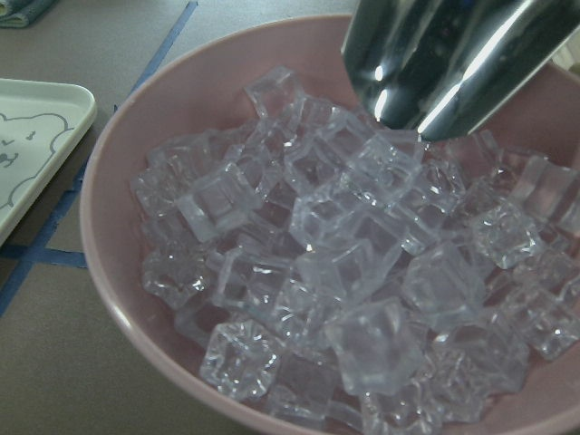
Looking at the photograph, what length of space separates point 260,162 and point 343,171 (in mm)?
38

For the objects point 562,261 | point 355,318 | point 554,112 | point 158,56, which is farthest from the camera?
point 158,56

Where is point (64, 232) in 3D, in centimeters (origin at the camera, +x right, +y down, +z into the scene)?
(-13.6, 0.8, 25.3)

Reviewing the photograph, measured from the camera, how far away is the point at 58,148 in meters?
0.30

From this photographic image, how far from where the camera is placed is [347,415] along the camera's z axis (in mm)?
142

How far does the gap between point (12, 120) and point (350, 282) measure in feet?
0.99

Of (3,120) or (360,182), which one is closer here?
(360,182)

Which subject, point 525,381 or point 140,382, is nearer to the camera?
point 525,381

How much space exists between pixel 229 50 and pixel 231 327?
13.5 cm

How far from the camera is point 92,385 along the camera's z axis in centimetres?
19.6

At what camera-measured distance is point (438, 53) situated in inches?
6.72

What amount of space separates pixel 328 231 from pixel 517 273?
0.08 meters

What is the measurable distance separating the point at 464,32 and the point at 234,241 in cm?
12.2

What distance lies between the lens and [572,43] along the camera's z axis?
34.1 centimetres

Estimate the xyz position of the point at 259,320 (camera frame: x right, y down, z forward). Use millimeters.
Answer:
(-11, 36, 151)

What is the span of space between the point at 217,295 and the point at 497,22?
0.478 ft

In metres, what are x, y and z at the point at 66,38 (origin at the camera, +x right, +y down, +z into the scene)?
(-0.214, -0.174, 0.402)

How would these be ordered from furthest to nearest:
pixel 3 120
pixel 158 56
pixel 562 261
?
1. pixel 158 56
2. pixel 3 120
3. pixel 562 261

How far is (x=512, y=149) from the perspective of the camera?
0.657ft

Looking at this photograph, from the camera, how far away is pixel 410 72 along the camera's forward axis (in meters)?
0.18

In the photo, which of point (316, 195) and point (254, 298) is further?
point (316, 195)

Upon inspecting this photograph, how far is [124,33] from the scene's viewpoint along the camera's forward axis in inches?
15.92

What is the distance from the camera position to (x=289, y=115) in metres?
0.21
